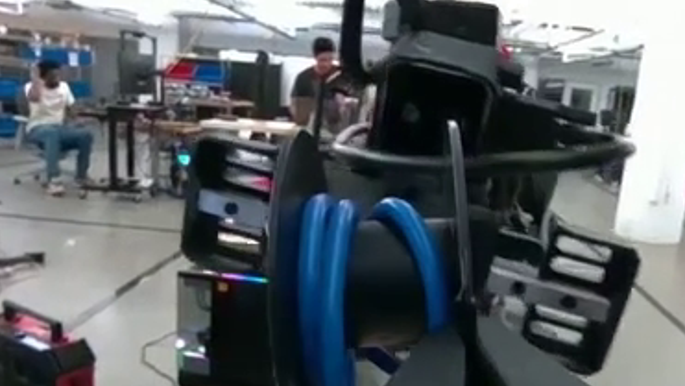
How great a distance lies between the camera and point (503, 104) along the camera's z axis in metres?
0.230

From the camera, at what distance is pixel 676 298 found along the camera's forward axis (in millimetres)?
4110

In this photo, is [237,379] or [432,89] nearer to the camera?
[432,89]

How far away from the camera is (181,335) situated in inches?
105.73

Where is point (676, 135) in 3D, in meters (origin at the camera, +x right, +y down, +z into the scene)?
(2.939, -0.514, 4.995)

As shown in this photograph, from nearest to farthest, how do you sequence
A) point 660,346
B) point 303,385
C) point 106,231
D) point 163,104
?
point 303,385, point 660,346, point 106,231, point 163,104

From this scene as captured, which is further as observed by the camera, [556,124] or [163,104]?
[163,104]

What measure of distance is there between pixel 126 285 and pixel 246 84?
2.607 metres

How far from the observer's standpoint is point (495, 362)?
0.081 meters

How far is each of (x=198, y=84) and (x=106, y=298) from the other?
112.79 inches

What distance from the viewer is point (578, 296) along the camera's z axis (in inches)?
8.38

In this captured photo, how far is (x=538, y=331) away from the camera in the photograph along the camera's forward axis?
8.62 inches

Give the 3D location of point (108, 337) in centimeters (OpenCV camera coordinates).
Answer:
(-118.7, 74.1, 315.4)

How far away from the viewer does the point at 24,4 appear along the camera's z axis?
20.109 ft

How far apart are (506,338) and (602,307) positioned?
143 millimetres

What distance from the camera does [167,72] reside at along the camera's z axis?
19.836 feet

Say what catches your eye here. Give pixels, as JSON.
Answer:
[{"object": "blue cord", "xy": [338, 296]}]

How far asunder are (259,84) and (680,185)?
3.966m
